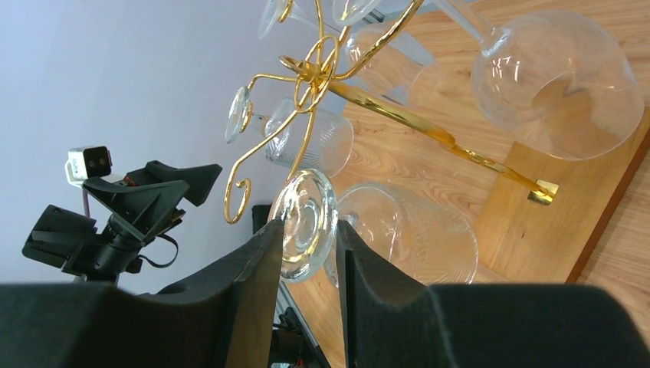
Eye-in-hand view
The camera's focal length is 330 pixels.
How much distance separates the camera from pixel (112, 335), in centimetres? 3.3cm.
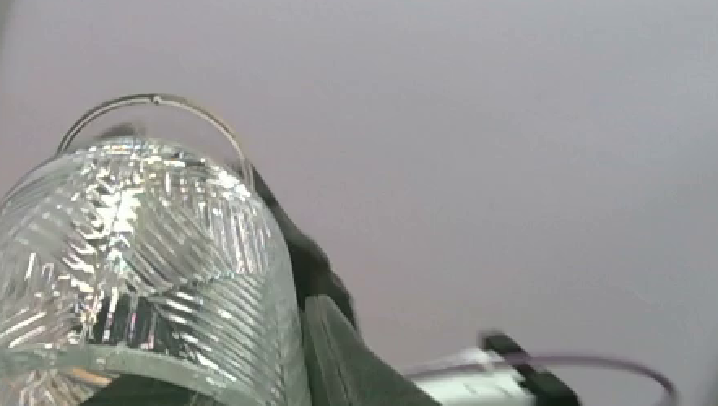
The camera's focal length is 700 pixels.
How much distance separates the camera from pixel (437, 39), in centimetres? 82.7cm.
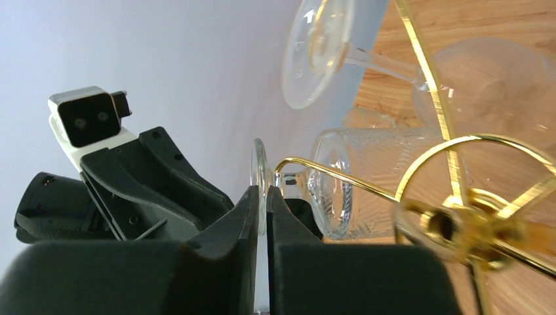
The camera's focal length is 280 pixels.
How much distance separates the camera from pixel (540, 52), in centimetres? 34.3cm.
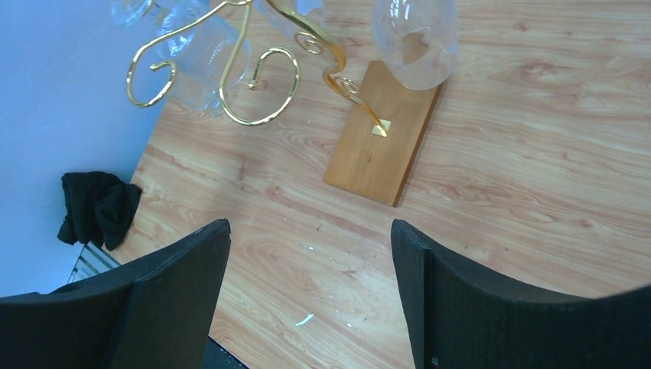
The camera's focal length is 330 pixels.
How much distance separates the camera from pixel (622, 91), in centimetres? 38.5cm.
